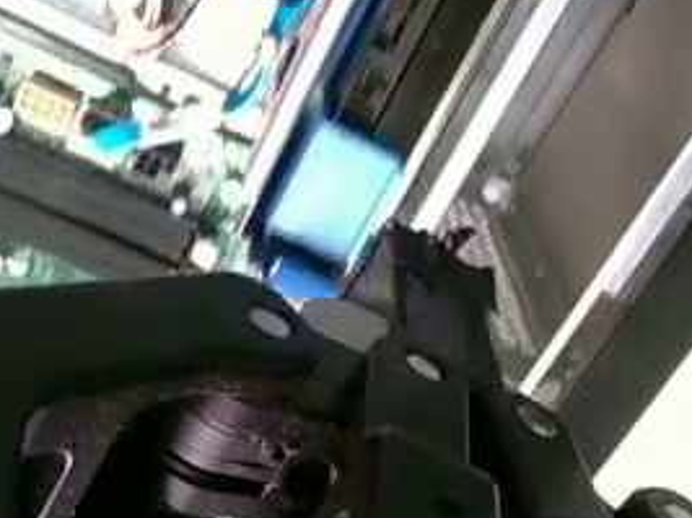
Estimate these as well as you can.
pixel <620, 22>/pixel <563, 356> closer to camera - Pixel <563, 356>.
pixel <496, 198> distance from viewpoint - 0.387 meters.
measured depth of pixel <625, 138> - 0.307 meters.
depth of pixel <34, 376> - 0.087 meters.
